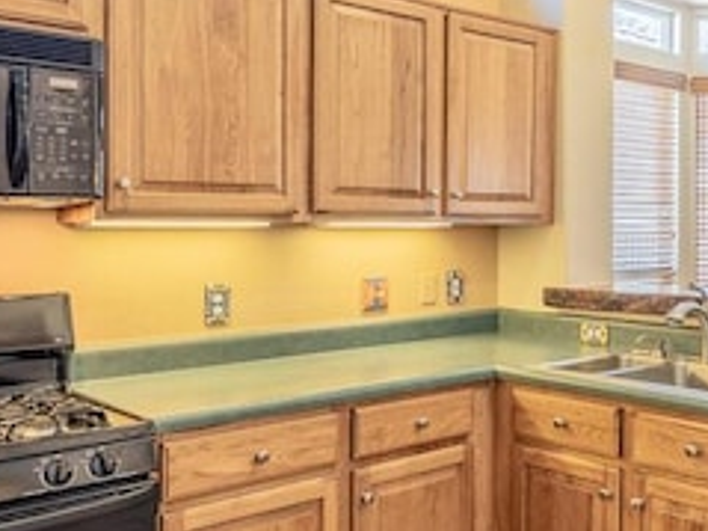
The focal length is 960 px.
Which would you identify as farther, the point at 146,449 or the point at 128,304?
the point at 128,304

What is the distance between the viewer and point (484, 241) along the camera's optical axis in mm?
3983

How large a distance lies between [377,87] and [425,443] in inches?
45.3

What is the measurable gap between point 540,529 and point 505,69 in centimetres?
166

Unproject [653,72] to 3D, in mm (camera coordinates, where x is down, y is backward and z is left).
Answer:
(-1083, -5246, -1669)

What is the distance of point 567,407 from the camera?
282 cm

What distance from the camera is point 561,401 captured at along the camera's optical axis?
2.85 meters

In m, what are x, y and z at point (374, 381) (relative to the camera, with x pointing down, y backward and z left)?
(0.34, -2.86, -0.07)

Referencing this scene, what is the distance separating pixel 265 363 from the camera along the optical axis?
3.27 metres

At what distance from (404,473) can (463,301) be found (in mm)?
1178

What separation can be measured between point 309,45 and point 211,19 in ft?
1.02

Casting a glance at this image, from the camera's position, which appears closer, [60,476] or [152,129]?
[60,476]

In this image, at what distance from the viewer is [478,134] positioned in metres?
3.47

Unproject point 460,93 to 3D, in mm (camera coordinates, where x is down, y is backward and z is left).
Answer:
(-597, -3425, -387)

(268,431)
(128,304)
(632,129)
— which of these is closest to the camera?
(268,431)

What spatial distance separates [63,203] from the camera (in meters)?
2.78

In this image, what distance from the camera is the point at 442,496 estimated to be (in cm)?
297

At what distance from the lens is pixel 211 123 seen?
2.87 metres

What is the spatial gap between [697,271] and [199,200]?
11.3 ft

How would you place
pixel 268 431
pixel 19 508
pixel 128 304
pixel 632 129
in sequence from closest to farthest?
pixel 19 508 < pixel 268 431 < pixel 128 304 < pixel 632 129

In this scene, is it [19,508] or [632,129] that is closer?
[19,508]

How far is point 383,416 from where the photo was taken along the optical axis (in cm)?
283

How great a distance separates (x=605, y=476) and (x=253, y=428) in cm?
100
